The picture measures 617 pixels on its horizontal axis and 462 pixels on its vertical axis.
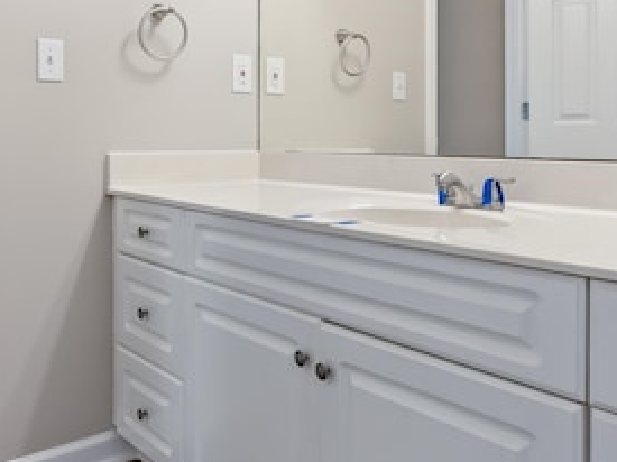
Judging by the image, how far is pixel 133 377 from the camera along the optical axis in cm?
180

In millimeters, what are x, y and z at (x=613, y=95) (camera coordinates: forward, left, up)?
(1356, -630, 286)

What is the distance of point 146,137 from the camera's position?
1.91 m

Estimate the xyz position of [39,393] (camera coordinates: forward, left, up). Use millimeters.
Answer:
(1797, 735, -435)

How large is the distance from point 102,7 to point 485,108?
3.57 ft

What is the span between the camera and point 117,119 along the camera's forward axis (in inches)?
72.7

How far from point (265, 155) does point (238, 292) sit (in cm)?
87

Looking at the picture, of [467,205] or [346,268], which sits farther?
[467,205]

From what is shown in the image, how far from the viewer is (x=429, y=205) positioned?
63.5 inches

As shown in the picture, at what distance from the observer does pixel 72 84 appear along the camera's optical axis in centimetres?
175

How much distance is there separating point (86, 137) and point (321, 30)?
0.79 metres

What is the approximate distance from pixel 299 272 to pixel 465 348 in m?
0.37

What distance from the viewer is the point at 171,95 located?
1944 millimetres

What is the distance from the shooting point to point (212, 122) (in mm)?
2049

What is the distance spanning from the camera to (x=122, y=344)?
1843mm

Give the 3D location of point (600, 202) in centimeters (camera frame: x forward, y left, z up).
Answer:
(136, -60, 6)

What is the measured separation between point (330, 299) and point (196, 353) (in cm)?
49

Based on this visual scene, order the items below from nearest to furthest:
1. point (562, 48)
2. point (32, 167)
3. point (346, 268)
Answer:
point (346, 268)
point (562, 48)
point (32, 167)

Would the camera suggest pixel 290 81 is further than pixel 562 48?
Yes

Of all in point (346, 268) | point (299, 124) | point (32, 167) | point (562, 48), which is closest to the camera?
point (346, 268)

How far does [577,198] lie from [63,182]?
130 centimetres

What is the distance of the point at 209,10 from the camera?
1993 mm

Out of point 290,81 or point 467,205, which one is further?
point 290,81
